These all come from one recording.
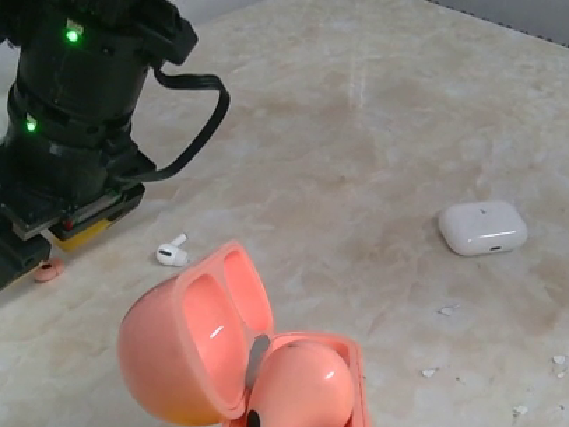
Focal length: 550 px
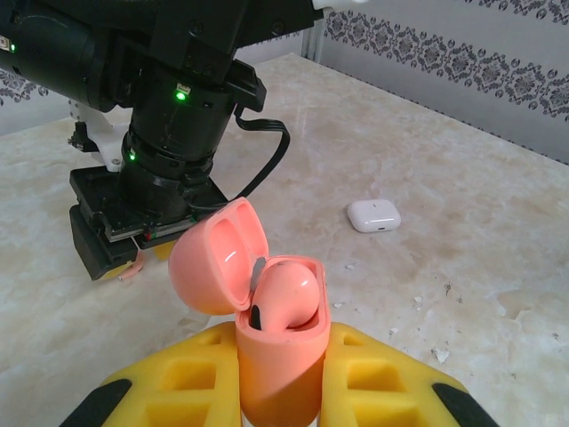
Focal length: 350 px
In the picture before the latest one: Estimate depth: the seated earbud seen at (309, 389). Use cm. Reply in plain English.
The z-distance from the camera to the seated earbud seen at (309, 389) is 7.6 cm.
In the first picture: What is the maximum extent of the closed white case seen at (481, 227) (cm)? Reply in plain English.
The estimate for the length of the closed white case seen at (481, 227) is 5.9 cm.
